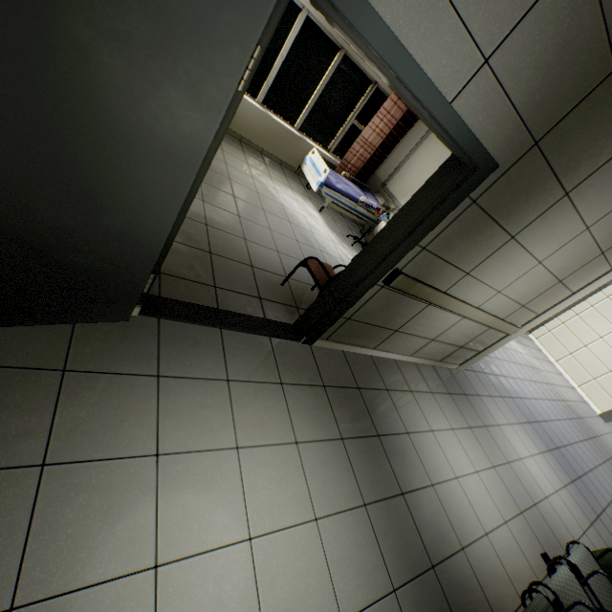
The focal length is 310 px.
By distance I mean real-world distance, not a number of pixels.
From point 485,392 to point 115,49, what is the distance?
6195mm

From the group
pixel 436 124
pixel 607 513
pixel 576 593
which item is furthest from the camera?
pixel 607 513

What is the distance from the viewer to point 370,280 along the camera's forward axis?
267 cm

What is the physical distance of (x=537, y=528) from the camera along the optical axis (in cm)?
356

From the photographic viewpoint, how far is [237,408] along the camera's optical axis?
2.22 metres

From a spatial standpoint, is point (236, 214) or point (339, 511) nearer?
point (339, 511)

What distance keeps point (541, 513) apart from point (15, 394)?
540 cm

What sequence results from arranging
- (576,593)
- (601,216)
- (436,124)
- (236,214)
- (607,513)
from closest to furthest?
(436,124)
(576,593)
(601,216)
(236,214)
(607,513)

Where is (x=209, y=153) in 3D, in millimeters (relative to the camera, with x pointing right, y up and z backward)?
(-485, 769, -1543)

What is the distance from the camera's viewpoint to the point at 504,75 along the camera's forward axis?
166 cm

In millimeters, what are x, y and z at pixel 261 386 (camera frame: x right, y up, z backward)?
(-361, -656, -2484)

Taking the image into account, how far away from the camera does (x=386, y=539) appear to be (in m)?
2.26

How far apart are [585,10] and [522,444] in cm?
536

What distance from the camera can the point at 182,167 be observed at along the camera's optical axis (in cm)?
144

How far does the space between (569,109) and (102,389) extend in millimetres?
3342

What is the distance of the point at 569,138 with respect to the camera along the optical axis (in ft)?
6.95

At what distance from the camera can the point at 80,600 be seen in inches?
48.6

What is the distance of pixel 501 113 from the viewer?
1.83m

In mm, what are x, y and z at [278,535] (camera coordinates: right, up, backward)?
(-163, -1379, -1835)

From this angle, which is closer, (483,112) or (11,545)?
(11,545)

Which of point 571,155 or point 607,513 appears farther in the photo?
point 607,513

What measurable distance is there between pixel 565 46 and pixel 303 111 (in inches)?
219

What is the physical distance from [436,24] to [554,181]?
1.71 meters
